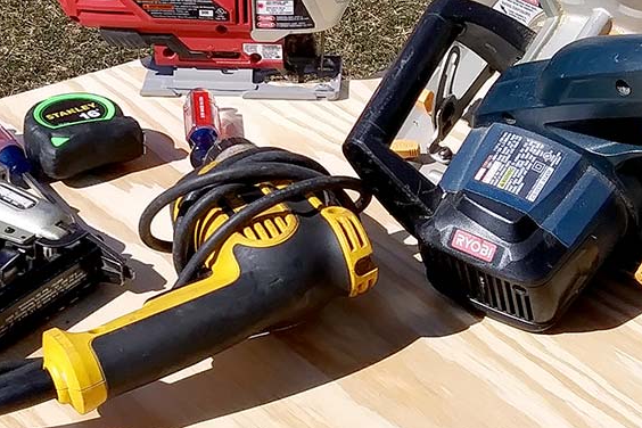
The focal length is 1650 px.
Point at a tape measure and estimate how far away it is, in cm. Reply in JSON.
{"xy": [80, 134], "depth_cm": 107.4}
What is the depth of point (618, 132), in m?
0.940
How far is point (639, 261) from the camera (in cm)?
98.6
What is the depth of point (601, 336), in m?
0.973
